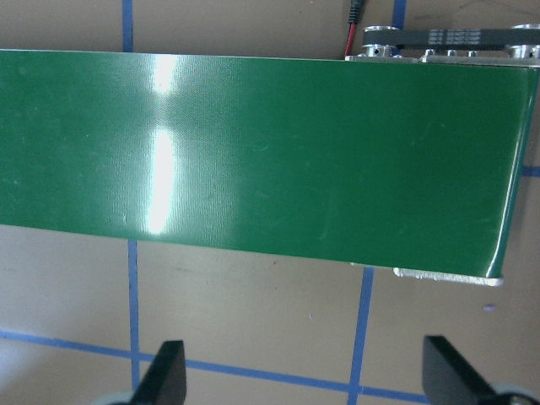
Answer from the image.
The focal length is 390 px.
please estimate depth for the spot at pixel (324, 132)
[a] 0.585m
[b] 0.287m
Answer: [b] 0.287m
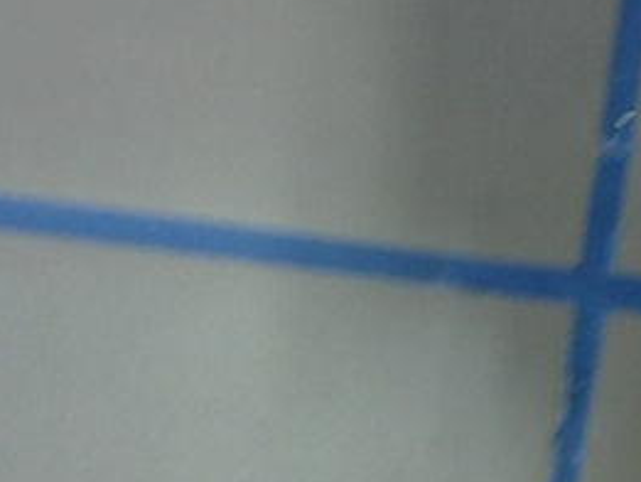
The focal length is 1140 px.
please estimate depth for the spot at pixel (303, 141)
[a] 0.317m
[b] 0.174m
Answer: [a] 0.317m
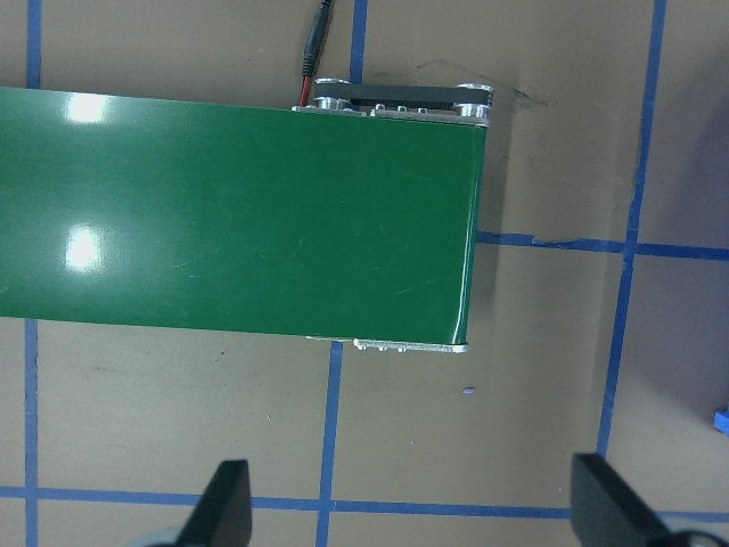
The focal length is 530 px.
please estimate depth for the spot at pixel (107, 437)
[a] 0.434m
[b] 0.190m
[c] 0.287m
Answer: [a] 0.434m
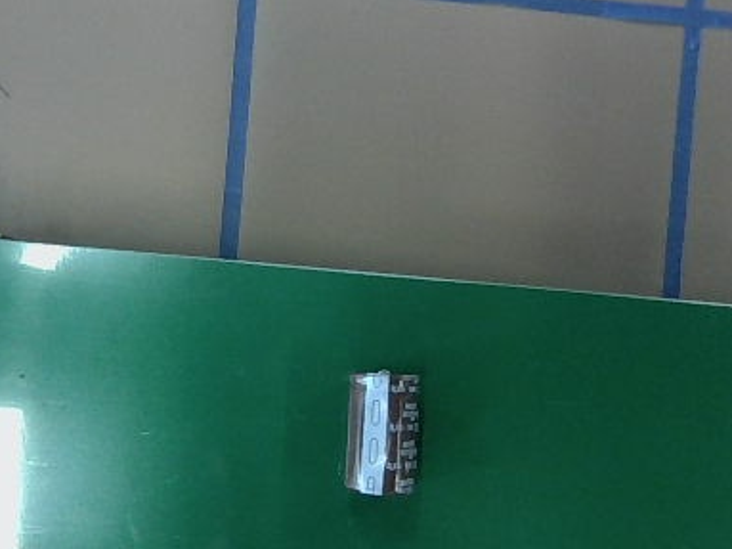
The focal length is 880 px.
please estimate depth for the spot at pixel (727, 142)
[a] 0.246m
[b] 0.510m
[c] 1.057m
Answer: [b] 0.510m
